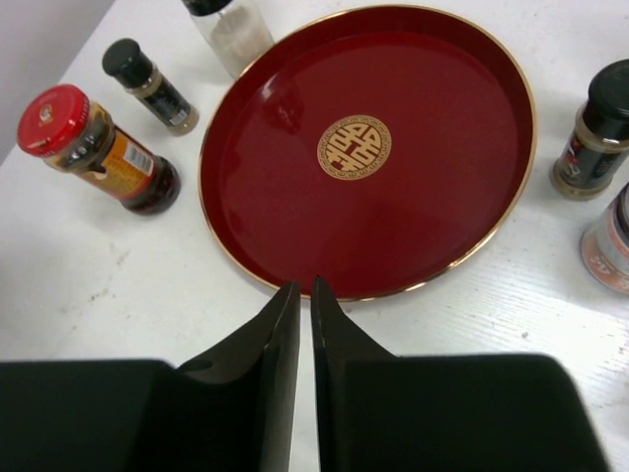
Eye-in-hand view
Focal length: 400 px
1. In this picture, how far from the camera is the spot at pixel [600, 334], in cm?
26.2 cm
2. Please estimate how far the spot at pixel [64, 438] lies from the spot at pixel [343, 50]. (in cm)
44.2 cm
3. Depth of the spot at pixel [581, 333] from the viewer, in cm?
26.5 cm
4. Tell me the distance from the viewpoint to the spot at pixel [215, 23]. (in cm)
38.2 cm
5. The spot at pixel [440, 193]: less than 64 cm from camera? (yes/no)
yes
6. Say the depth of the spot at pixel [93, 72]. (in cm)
55.1 cm
